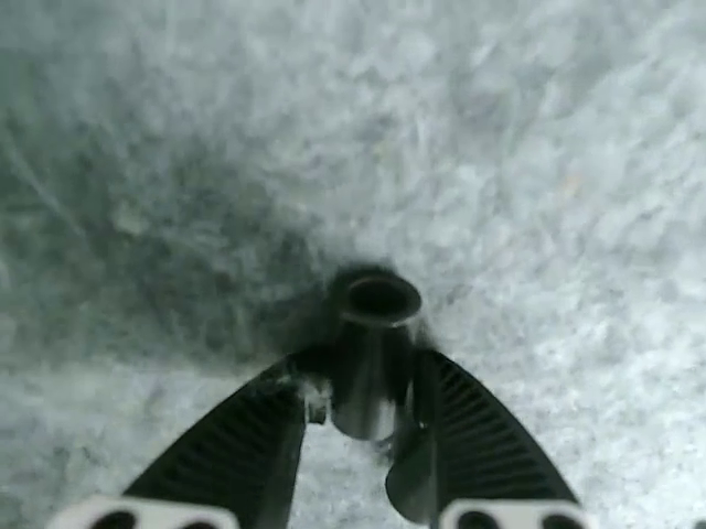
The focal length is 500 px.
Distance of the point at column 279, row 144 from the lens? The camera is 8.9 cm from the point at column 279, row 144.
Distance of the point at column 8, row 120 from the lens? The camera is 8.5 cm from the point at column 8, row 120.
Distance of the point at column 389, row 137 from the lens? The camera is 9.0 cm from the point at column 389, row 137.
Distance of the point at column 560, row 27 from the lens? The camera is 8.1 cm from the point at column 560, row 27.
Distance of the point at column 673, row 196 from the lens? The camera is 9.8 cm from the point at column 673, row 196.
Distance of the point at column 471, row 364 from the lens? The camera is 12.0 cm from the point at column 471, row 364.
